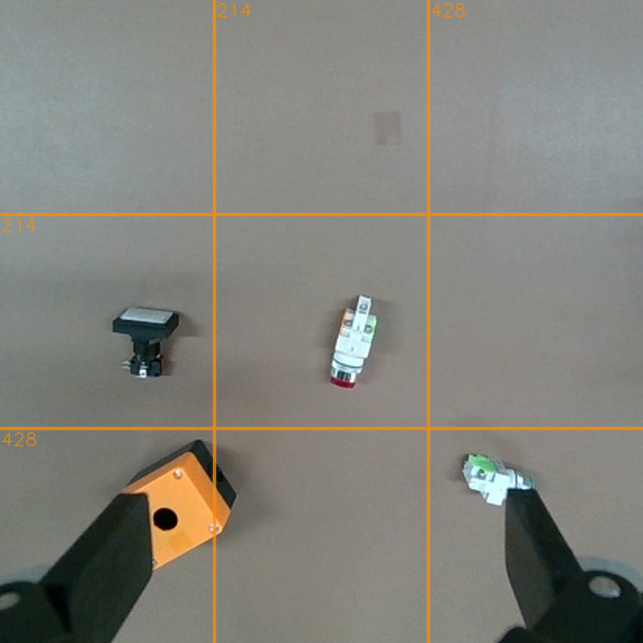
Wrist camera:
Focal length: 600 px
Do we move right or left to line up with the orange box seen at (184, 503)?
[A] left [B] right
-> [A]
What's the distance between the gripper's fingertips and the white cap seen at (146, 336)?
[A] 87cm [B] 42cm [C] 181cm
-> [B]
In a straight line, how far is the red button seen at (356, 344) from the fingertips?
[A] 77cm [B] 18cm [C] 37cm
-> [C]
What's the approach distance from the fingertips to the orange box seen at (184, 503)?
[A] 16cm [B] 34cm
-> [B]
